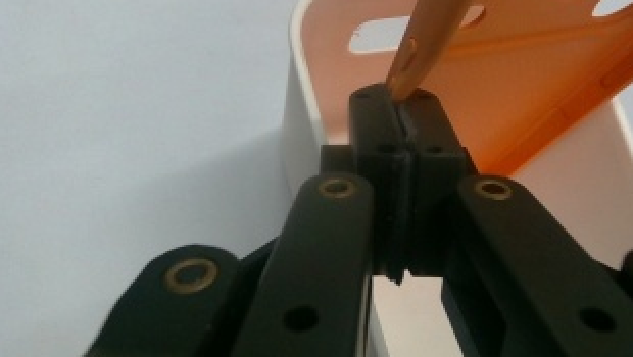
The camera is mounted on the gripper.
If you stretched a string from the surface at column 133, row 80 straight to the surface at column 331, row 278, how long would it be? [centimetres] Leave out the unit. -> 17.4
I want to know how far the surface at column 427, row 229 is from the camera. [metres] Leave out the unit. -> 0.089
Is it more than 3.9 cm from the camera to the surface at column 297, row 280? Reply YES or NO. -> YES
